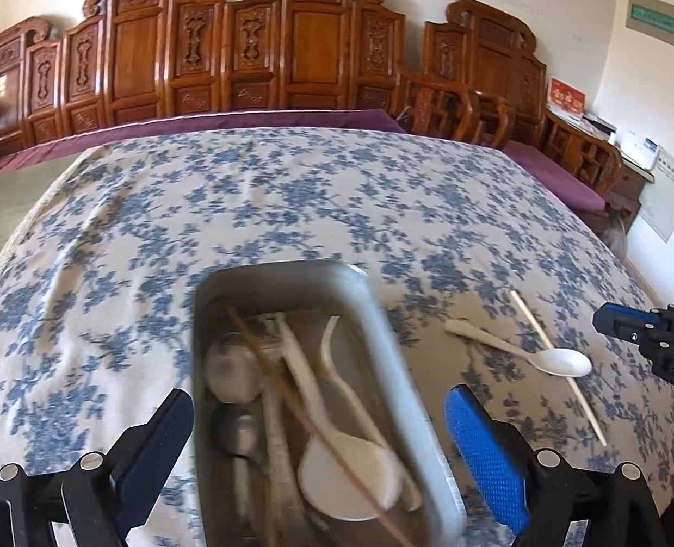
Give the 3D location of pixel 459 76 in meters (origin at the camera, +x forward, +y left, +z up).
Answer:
(1.228, -0.548, 0.881)

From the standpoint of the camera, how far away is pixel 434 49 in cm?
115.9

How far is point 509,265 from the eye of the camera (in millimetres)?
376

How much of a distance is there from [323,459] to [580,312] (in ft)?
1.156

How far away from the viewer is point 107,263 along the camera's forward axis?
29.4 centimetres

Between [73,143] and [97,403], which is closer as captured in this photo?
[97,403]

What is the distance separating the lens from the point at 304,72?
112.3cm

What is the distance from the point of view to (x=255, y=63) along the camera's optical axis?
1.068 meters

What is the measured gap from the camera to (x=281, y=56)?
42.29 inches

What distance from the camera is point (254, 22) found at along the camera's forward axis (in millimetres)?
985

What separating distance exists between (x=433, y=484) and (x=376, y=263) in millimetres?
226

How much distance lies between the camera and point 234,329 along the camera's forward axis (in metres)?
0.238

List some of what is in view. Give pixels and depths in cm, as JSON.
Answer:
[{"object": "rectangular metal tray", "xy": [394, 377], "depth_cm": 19.7}, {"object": "dark wooden chopstick", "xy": [316, 428], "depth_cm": 18.7}, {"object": "pale chopstick", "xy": [585, 405], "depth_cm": 23.0}, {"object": "white plastic spoon", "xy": [534, 353], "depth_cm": 27.6}]

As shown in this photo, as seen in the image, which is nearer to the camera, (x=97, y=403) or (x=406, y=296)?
(x=97, y=403)

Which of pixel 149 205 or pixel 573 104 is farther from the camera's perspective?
pixel 573 104

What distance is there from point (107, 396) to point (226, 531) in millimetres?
132

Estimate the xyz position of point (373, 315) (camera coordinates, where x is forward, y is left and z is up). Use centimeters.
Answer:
(22.6, -2.5, -2.9)

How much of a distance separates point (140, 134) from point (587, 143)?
178.3cm
